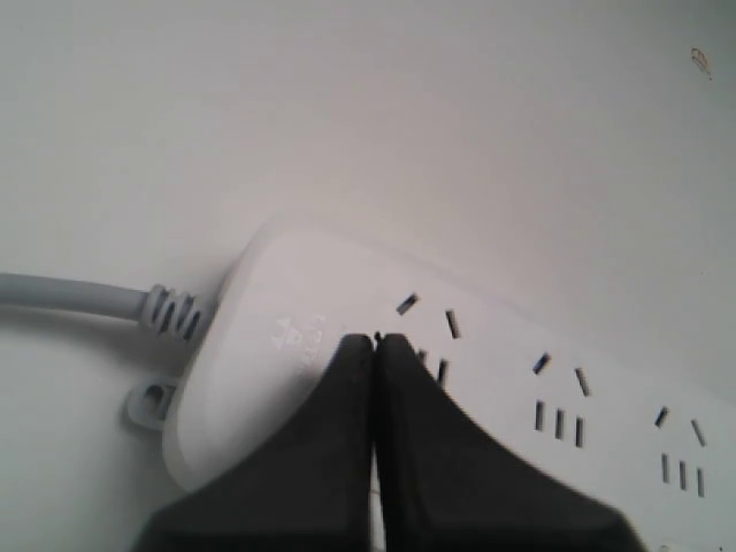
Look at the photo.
### Along the viewing direction, how far away is the power strip near x=277, y=346 (centimeters)?
13.1

### Estimate the distance from the camera to point x=236, y=497. In centimeters, please.
6.0

### Which of point x=350, y=93 and point x=120, y=47 is at the front, depth-wise?
point x=120, y=47

### What is the true 3D distance from the power strip near x=277, y=346 to point x=697, y=169 (centimeters)?
25.3

### Quick one: depth of point x=583, y=99 (centimeters)?
27.8

### Give me the depth of point x=697, y=169. In centimeters, please.
28.9

